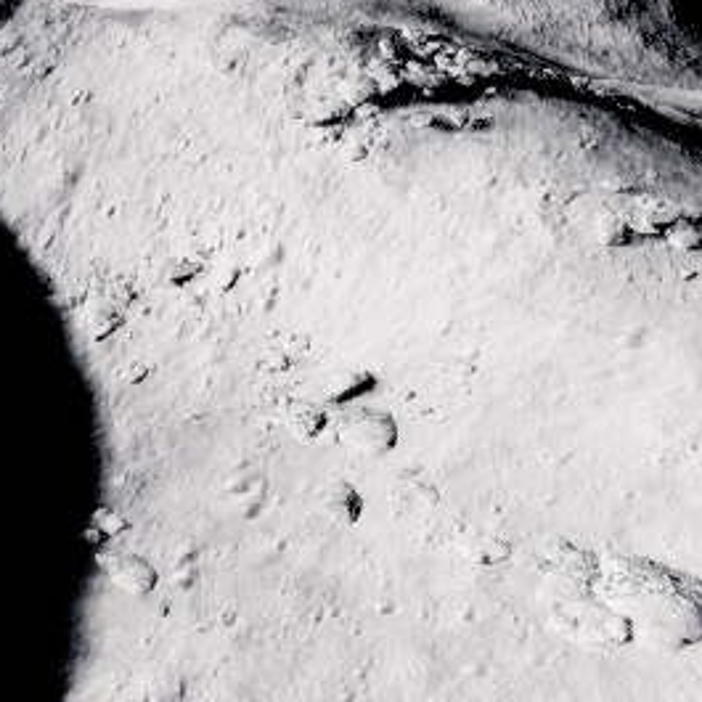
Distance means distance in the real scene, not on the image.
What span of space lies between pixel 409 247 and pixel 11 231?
15531 mm

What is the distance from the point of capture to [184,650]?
16210mm

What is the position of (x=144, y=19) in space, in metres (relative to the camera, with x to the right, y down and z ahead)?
(-10.85, -16.88, 44.33)

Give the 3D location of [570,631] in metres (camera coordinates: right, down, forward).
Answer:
(3.87, 5.21, 16.42)

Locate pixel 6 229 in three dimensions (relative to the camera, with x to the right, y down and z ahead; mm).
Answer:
(-13968, -5027, 32972)

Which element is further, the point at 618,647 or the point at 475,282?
the point at 475,282

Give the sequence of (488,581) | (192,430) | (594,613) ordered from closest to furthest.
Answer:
(594,613) → (488,581) → (192,430)

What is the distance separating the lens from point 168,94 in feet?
127

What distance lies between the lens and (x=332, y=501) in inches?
835

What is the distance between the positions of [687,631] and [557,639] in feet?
6.83

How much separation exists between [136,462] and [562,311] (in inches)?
551

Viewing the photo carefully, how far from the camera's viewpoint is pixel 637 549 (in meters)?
18.9

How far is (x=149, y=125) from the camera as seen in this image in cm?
3726

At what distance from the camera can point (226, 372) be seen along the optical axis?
2713 centimetres

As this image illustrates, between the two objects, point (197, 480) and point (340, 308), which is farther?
point (340, 308)

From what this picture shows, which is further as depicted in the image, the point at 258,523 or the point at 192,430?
the point at 192,430

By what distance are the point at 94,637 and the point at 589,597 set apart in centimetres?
981

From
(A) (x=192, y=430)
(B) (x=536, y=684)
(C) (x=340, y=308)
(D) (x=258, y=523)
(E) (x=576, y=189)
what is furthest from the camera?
(E) (x=576, y=189)

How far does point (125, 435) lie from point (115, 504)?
347 centimetres

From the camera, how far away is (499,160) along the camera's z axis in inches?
1424

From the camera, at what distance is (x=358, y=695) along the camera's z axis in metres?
15.1

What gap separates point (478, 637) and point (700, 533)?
18.0 feet

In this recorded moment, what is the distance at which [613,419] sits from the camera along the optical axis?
2364 centimetres
